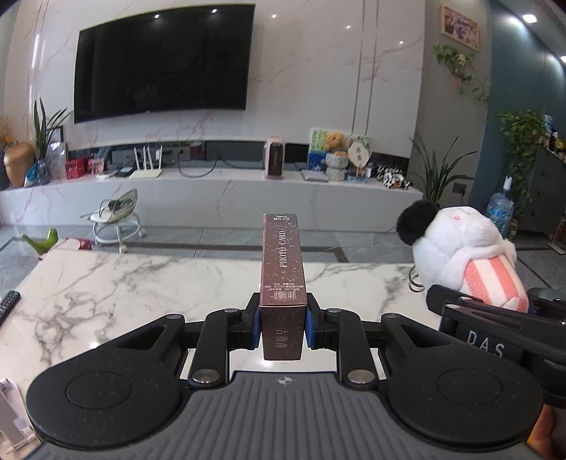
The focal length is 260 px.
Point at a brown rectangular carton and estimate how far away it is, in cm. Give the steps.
Position in the image: (283, 291)
Opposite edges: (260, 287), (305, 287)
Apparent size = 305 − 260 = 45 px
Real size ≈ 2.1 cm
Distance = focal length × real size ÷ apparent size = 260 × 2.1 ÷ 45 = 12.1 cm
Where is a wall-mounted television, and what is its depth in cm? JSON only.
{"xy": [179, 58], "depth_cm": 120.4}
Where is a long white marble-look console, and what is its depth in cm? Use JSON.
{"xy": [232, 198], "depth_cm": 149.7}
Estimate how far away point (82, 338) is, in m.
0.31
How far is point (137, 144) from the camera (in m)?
1.52
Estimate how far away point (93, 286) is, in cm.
42.0
